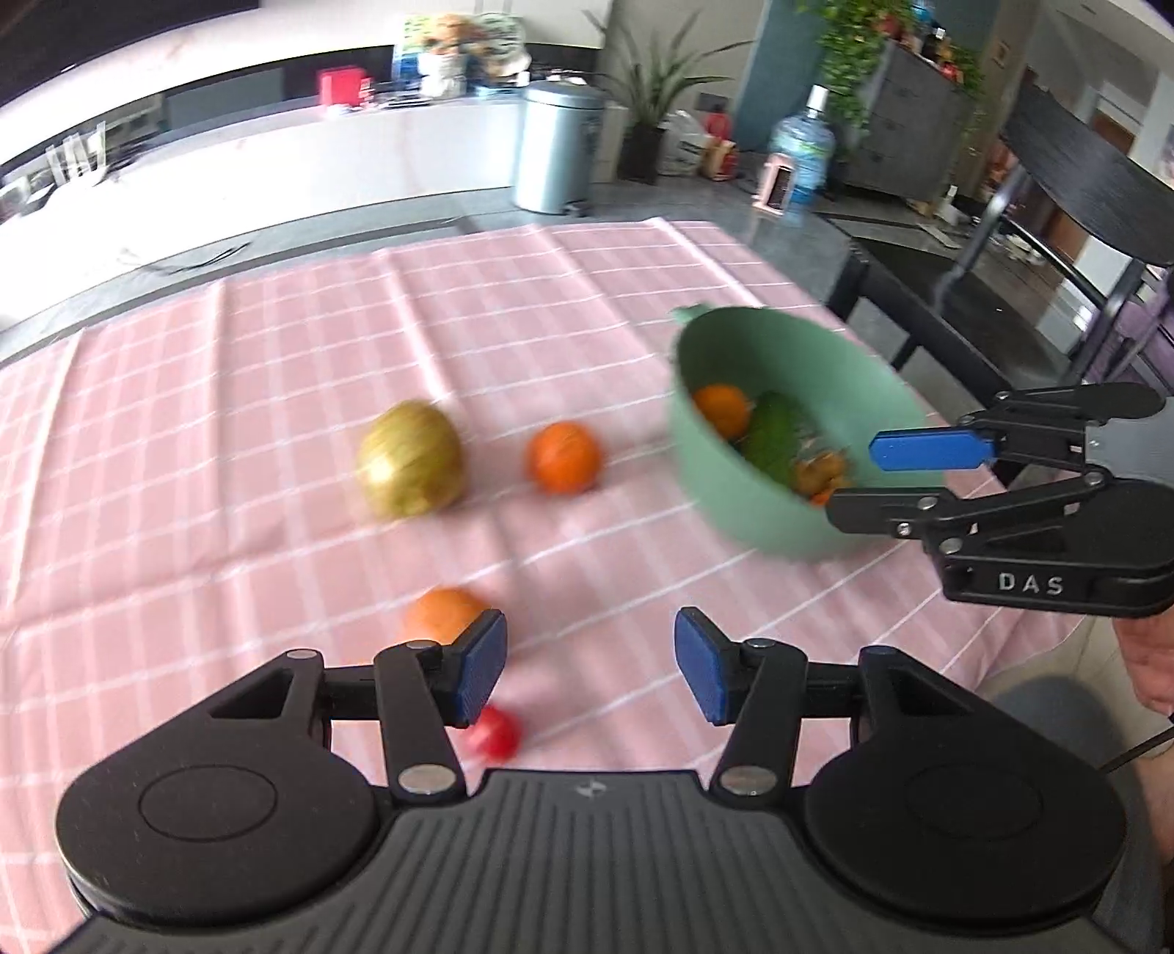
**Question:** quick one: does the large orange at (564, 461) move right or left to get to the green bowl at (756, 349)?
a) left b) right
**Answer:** b) right

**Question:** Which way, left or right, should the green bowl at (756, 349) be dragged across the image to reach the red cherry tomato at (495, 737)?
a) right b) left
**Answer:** b) left

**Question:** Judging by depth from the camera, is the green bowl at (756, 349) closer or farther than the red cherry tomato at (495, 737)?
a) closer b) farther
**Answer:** b) farther

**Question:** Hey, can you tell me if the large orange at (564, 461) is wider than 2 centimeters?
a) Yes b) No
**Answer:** a) Yes

